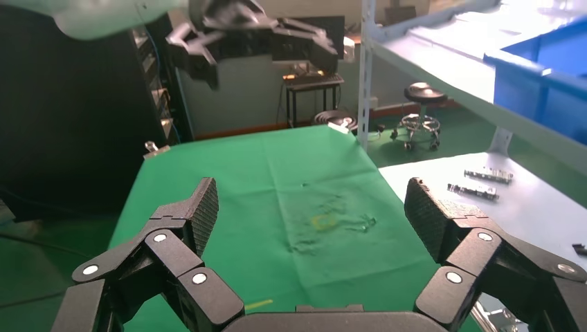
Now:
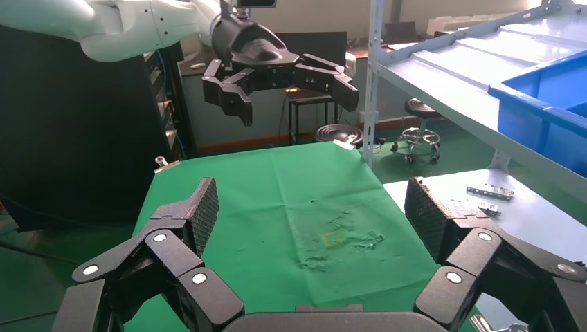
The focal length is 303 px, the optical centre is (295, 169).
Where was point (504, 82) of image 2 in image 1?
[502, 49]
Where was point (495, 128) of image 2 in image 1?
[491, 100]
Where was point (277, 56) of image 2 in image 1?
[252, 20]
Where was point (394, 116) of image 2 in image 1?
[394, 103]
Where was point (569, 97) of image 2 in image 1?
[569, 65]
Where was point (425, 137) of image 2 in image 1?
[425, 124]
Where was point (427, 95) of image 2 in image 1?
[422, 71]
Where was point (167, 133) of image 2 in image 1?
[162, 122]
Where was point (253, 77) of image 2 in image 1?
[227, 43]
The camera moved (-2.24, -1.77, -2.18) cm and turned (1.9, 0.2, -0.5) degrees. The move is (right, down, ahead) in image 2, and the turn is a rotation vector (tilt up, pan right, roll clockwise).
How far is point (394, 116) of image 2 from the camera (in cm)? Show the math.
Match in image 1: (394, 103)
Lens distortion: small
Corrected for the turn = (394, 103) rotated by (-1.9, -0.2, 0.5) degrees = (393, 114)
Parallax in y = 114 − 116 = -2 px, too small to triangulate
Estimated depth ≈ 307.3 cm
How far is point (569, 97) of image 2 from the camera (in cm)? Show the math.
Match in image 1: (569, 65)
Lens distortion: small
Corrected for the turn = (569, 65) rotated by (-1.9, -0.2, 0.5) degrees = (565, 79)
Parallax in y = 79 − 97 = -18 px
Pixels from centre = 79 − 169 = -90 px
Depth = (focal length × move down − pixels from centre × move ahead) / parallax = (303 × (-1.77) − (-90) × (-2.18)) / (-18) = (-536.31 − 196.2) / (-18) = -732.51 / (-18) = 40.7 cm
